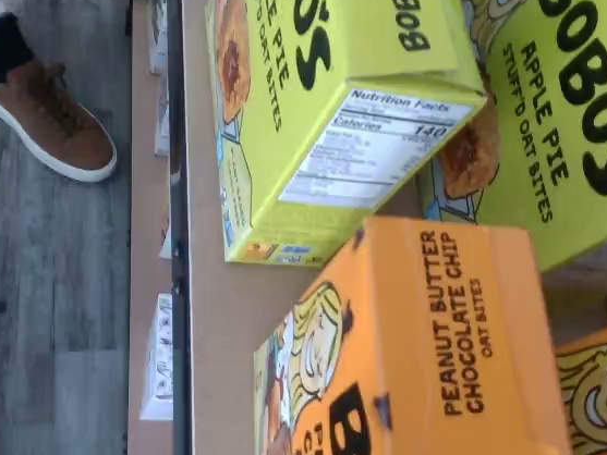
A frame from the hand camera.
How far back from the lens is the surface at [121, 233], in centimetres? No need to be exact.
Looks like 107 centimetres.
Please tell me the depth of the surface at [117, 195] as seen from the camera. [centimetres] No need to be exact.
110 centimetres.
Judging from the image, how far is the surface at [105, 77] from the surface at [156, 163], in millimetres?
That's roughly 245 millimetres.
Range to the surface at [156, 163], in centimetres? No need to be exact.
It's 106 centimetres away.
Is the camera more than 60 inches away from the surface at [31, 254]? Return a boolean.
false
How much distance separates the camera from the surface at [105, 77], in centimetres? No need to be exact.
The depth is 119 centimetres.
